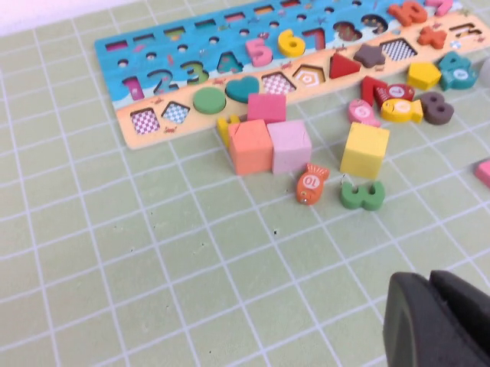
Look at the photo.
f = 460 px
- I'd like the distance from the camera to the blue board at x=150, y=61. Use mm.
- 530 mm
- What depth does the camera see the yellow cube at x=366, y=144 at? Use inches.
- 16.5 in
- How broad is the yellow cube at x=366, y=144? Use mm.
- 34 mm
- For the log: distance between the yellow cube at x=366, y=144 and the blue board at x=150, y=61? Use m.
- 0.265 m
